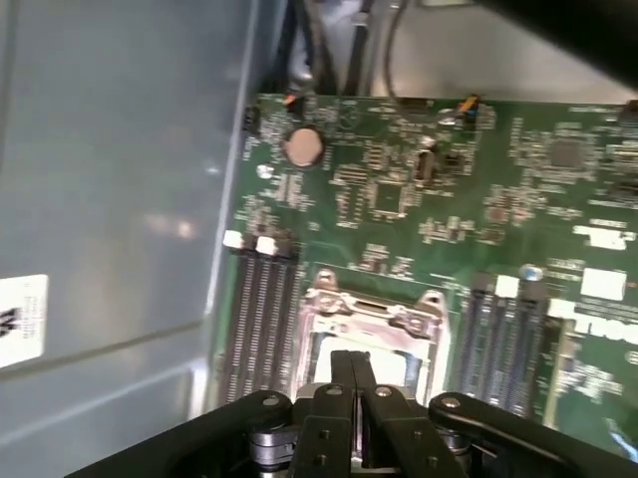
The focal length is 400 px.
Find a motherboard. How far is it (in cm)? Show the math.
Location: (460, 248)
Edge pixels: (427, 398), (437, 101)
Span in pixels = sqrt((437 - 427)**2 + (398 - 101)**2) = 297 px
Actual span ~ 14.1 cm
Distance from the camera = focal length * actual span / span in pixels = 400 * 14.1 / 297 = 19.0 cm
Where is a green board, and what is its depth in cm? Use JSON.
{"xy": [532, 196], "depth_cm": 17.3}
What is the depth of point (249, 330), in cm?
22.0
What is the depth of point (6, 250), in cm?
12.3
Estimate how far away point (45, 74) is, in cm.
12.3
